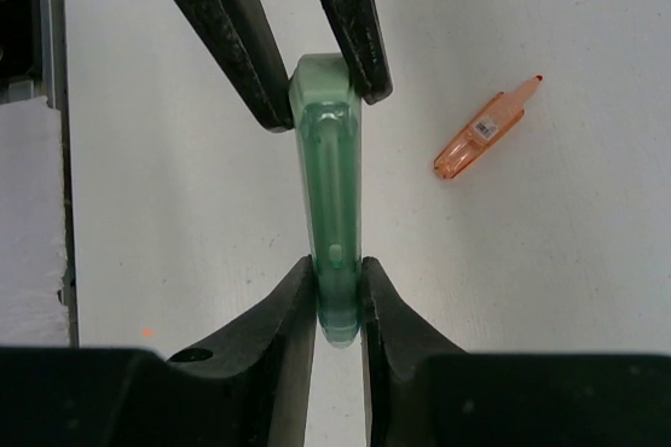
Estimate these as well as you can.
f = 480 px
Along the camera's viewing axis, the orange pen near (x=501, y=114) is 365 mm out.
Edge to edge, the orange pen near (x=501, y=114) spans 25 mm.
